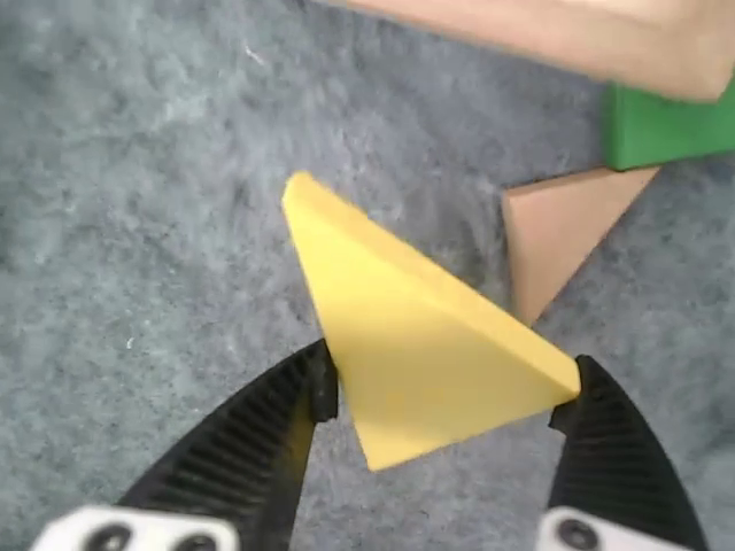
(1) What's the range from the camera to the light brown triangle @ 557,235, in millimetres? Return JSON.
Solution: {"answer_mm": 122}
(2) Estimate the real-world distance between the yellow triangle @ 419,357 and the light brown triangle @ 557,235. Answer in millimetres. Return JSON.
Solution: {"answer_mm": 44}
(3) Compute the depth difference, point 94,177 minus point 697,85. Answer in millimetres. Return JSON.
Solution: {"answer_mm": 23}
